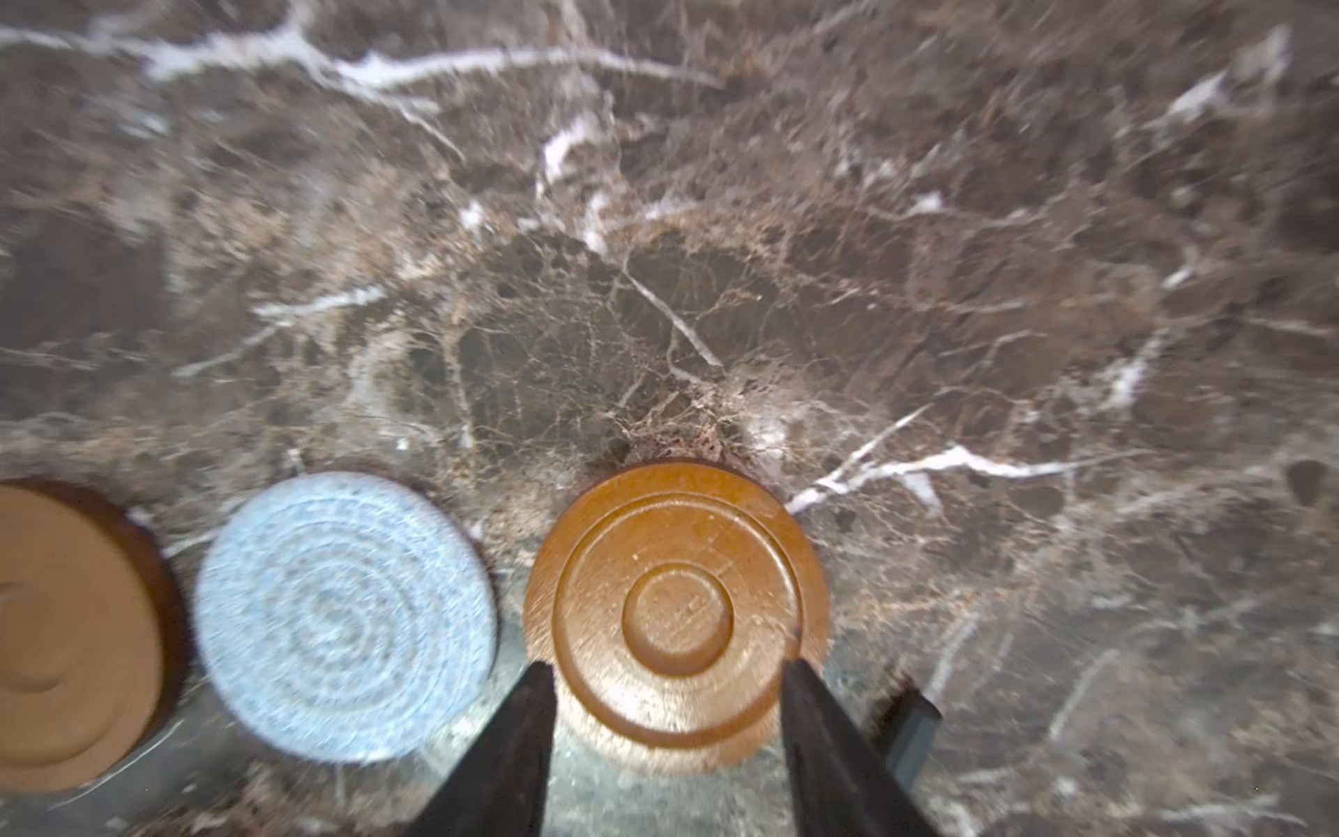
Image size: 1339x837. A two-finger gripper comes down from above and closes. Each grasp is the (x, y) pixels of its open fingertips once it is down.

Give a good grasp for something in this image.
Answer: [[860, 704], [944, 738]]

